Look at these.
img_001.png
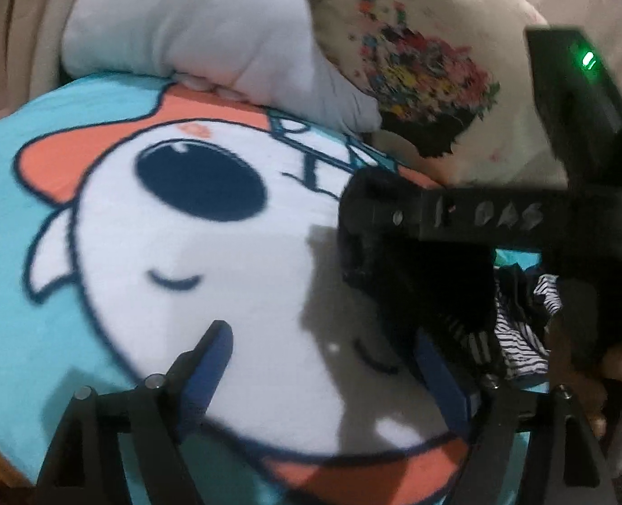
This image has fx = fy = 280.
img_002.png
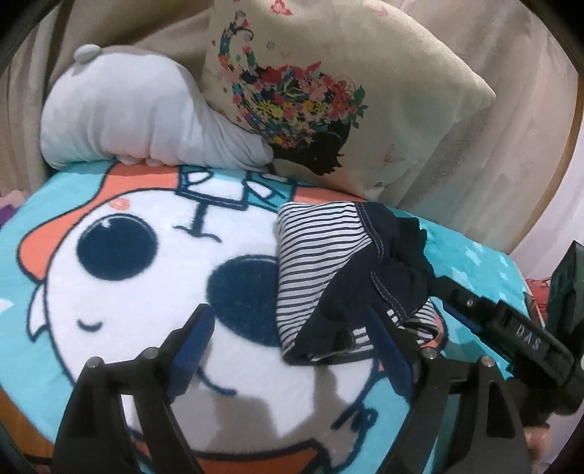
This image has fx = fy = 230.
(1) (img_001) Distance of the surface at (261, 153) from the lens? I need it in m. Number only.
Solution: 0.236
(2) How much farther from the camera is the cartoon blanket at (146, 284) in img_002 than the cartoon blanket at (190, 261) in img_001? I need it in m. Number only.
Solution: 0.026
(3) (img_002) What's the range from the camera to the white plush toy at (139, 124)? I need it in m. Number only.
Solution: 0.209
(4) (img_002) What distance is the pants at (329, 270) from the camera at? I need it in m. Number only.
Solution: 0.178
